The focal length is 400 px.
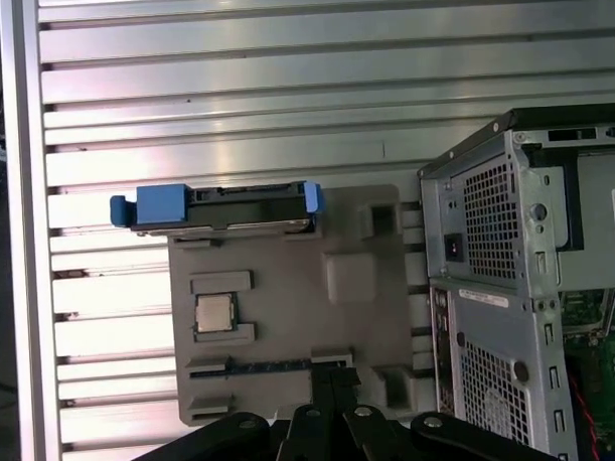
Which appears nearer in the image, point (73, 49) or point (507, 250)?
point (507, 250)

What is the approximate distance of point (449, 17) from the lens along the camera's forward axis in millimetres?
392

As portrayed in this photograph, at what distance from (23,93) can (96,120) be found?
7.6 cm

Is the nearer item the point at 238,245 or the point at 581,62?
the point at 238,245

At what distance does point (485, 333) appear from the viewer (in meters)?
0.263

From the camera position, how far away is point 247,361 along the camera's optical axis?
0.363m

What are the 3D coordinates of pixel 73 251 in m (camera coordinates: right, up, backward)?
(-0.222, -0.020, -0.375)

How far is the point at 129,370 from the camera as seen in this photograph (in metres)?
0.369

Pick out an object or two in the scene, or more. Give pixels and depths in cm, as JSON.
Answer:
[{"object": "square chip", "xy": [215, 312], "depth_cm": 35.6}, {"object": "memory stick", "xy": [269, 364], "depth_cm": 35.8}]

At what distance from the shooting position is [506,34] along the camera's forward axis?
0.394 metres

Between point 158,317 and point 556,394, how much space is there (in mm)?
316

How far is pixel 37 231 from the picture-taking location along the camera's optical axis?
14.64 inches

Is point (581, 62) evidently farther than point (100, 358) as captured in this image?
Yes

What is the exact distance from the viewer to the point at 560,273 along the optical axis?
8.72 inches

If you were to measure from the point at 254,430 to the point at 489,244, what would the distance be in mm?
230

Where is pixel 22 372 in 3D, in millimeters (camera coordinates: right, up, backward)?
(-264, -132, -364)

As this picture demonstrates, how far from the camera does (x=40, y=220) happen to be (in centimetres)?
37.3

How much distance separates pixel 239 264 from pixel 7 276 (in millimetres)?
1161
